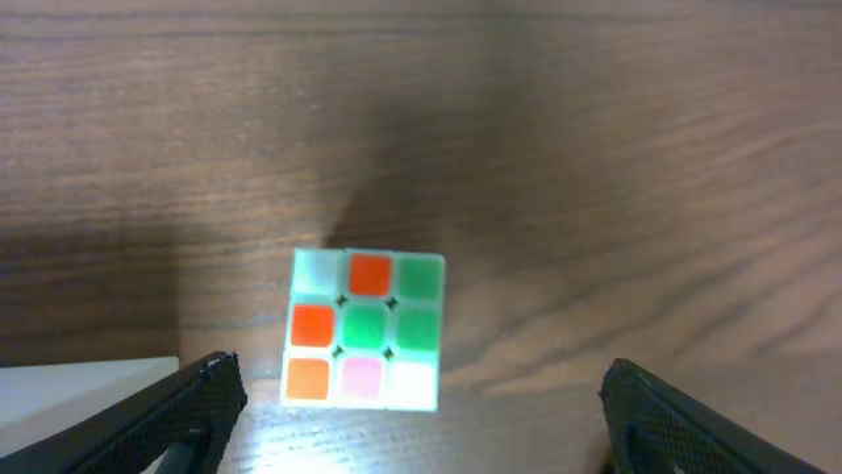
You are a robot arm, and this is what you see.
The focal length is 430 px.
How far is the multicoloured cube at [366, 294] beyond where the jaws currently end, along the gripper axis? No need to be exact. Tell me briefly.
Approx. 6 centimetres.
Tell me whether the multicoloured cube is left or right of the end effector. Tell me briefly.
Left, that's it.
